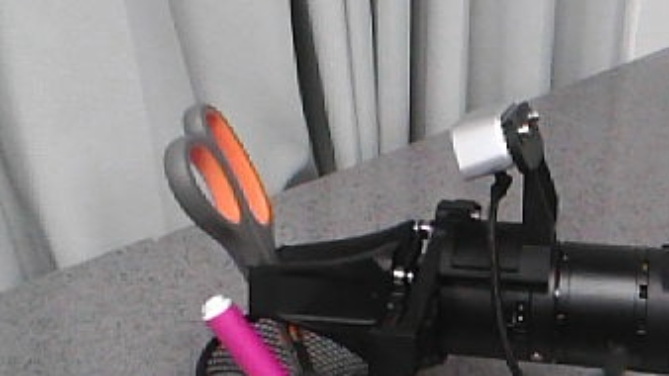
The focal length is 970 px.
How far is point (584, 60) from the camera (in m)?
1.02
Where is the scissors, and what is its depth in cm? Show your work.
Location: (210, 171)
Opposite edges: (182, 117), (256, 264)
Size in pixels = √((256 - 182)² + (264 - 117)²) = 165 px
Real size ≈ 7.1 cm
Depth = focal length × real size / size in pixels = 970 × 7.1 / 165 = 41.7 cm
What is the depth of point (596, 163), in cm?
83.9
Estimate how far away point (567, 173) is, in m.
0.82
